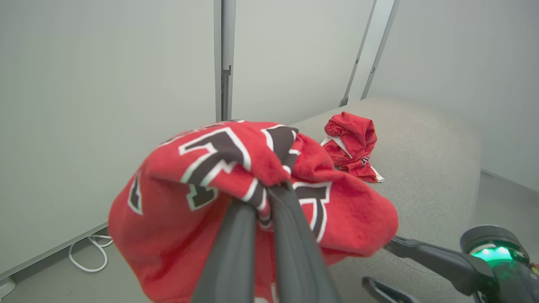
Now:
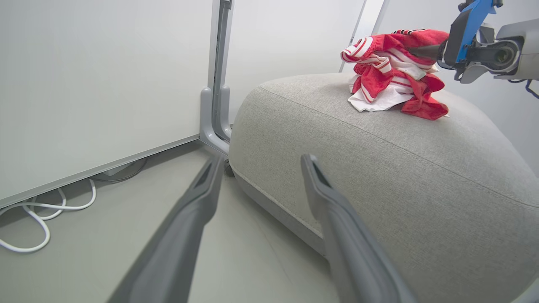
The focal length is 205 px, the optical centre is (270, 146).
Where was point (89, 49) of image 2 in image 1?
[127, 133]
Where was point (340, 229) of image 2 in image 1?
on the gripper
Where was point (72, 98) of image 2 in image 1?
[118, 166]
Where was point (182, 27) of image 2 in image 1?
[192, 100]
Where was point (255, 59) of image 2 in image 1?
[257, 104]
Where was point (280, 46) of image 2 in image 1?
[279, 88]
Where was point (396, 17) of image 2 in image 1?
[399, 39]
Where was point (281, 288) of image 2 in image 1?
out of view
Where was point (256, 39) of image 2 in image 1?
[256, 90]
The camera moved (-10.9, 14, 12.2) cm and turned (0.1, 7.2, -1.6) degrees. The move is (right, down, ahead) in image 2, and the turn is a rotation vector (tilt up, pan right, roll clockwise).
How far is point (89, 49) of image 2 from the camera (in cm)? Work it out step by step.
Match in image 1: (127, 133)
Lens distortion: too large to triangulate
Estimated depth ≈ 37.4 cm
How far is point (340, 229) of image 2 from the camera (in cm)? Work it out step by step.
Match in image 1: it moves with the camera, so can't triangulate
Estimated depth ≈ 6.2 cm
